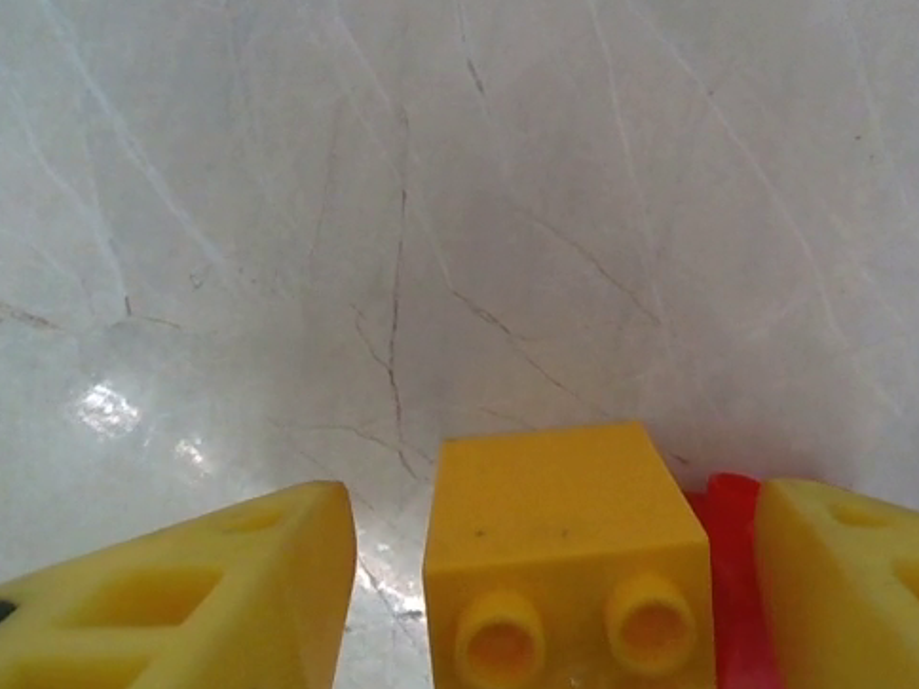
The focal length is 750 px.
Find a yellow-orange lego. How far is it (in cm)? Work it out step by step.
Pixel: (566, 547)
Edge pixels: (426, 558), (707, 558)
Span in pixels = 707 - 426 = 281 px
Real span ~ 3.1 cm
Depth = focal length * real span / span in pixels = 750 * 3.1 / 281 = 8.3 cm
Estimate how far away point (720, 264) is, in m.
0.117
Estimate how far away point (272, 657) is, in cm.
6.9
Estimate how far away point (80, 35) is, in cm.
10.6
